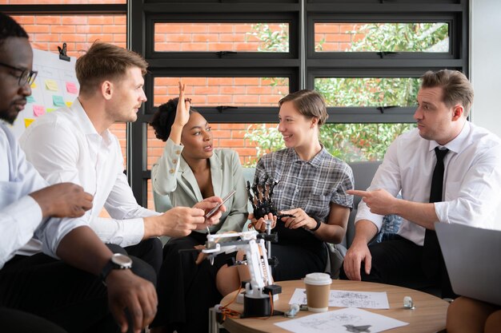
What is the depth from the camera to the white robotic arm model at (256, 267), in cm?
174.9
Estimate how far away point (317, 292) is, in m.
1.794
